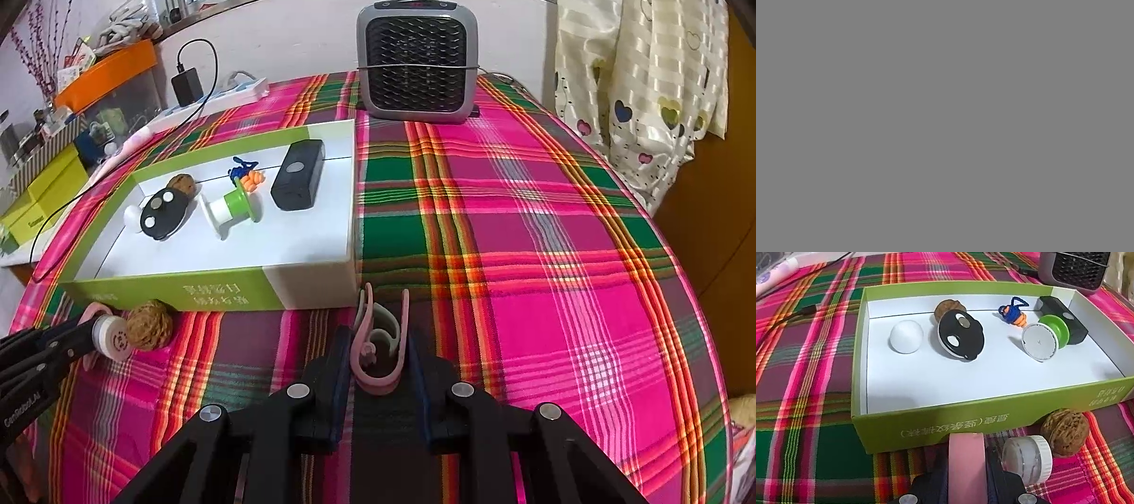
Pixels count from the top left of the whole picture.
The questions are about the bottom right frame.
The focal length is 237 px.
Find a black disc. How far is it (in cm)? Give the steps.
Pixel: (961, 337)
Edges: (940, 318), (981, 351)
Apparent span = √((981 − 940)² + (351 − 318)²) = 53 px
True span ≈ 4.2 cm
Depth = focal length × true span ÷ apparent span = 237 × 4.2 ÷ 53 = 18.8 cm
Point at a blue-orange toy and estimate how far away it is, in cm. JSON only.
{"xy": [1015, 313], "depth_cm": 21.8}
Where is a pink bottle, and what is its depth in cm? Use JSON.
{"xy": [967, 478], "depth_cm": 10.2}
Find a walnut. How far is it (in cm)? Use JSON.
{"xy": [1065, 432], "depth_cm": 12.4}
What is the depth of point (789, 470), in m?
0.11
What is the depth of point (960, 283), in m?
0.21
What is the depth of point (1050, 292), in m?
0.24
